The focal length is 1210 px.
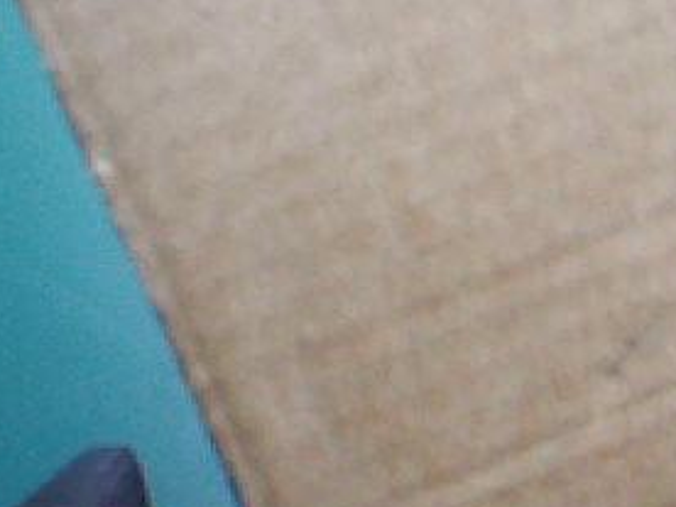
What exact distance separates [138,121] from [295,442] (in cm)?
3.2

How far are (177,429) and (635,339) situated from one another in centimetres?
28.8

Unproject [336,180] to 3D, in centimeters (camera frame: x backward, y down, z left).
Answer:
(-10.5, -0.6, 0.0)

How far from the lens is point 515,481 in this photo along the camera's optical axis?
11.4 cm

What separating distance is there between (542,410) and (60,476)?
0.043 m

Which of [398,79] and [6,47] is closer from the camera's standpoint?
[398,79]

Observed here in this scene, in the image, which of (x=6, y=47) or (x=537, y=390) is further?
(x=6, y=47)

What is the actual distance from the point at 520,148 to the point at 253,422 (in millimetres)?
34

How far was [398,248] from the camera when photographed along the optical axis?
0.107m

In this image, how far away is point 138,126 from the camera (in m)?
0.102

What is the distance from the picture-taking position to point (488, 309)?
109mm

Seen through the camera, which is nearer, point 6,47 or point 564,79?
point 564,79

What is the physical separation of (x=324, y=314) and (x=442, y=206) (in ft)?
0.046

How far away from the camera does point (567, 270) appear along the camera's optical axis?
10.9 cm

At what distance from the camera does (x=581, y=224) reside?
10.8cm

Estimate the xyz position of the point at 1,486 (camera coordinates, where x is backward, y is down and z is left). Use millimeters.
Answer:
(-382, 70, 100)

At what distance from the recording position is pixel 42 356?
0.396 metres

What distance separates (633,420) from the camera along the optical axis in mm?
113

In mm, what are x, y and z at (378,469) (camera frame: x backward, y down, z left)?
(-112, 20, -4)

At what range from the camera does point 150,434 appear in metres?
0.385

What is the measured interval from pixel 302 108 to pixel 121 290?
1.010 feet
